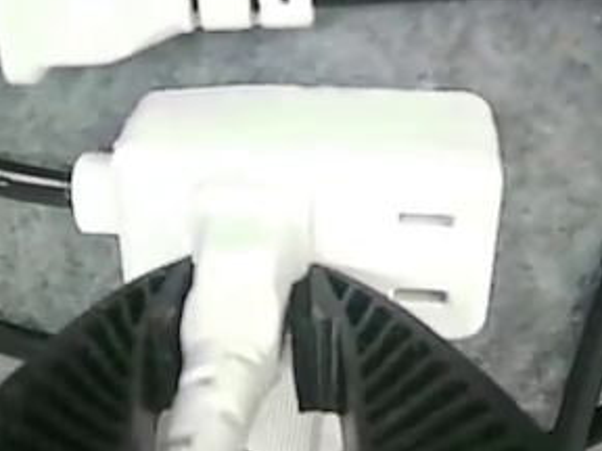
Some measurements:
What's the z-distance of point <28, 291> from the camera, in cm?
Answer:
~15.4 cm.
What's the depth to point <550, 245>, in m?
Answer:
~0.141 m.
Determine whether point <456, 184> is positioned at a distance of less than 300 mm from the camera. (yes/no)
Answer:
Yes.
